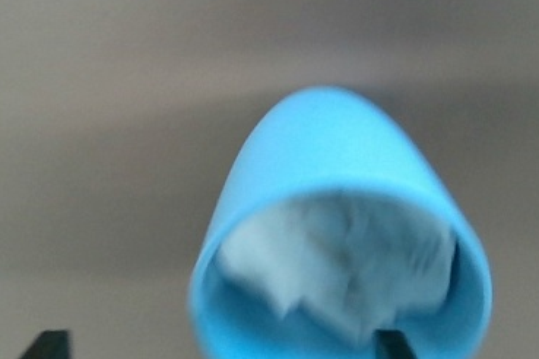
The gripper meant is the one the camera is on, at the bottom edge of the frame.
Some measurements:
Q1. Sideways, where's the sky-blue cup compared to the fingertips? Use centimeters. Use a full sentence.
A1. Measured sideways from the fingers, the position of the sky-blue cup is 3.2 cm right.

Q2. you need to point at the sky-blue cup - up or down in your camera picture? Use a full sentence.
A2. Per the wrist feed, pointing the jaws at the sky-blue cup needs a move up.

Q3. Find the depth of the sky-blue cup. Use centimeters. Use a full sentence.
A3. From the lens, the sky-blue cup is about 19.1 cm away.

